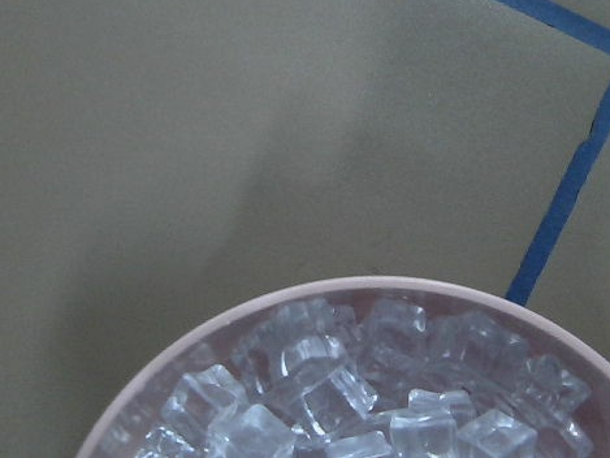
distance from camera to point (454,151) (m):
0.271
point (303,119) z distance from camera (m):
0.273
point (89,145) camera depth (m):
0.276
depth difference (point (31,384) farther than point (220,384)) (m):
0.056
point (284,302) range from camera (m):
0.181
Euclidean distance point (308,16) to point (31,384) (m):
0.212
